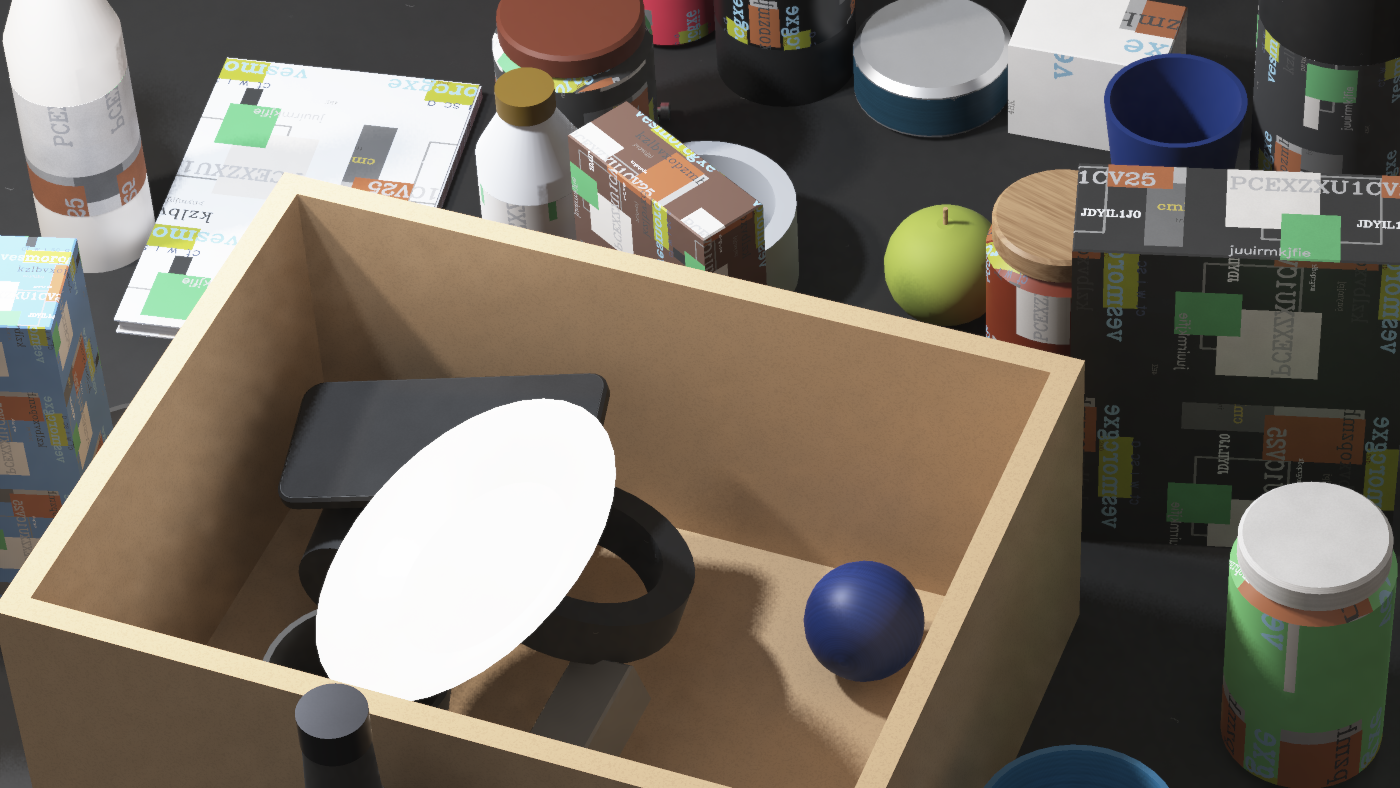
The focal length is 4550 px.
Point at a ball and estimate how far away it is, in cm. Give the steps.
Pixel: (864, 621)
Opposite edges: (855, 562), (872, 680)
Span in the image = √((872 − 855)² + (680 − 562)²) = 119 px
True span ≈ 5.5 cm
Depth = focal length × true span ÷ span in the image = 4550 × 5.5 ÷ 119 = 210.3 cm
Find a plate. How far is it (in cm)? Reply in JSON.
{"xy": [466, 549], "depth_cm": 207.8}
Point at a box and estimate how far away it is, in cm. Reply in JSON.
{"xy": [1232, 343], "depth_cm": 210.7}
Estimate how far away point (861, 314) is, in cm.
208.5
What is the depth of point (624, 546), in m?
2.144
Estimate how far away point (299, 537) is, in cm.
223.2
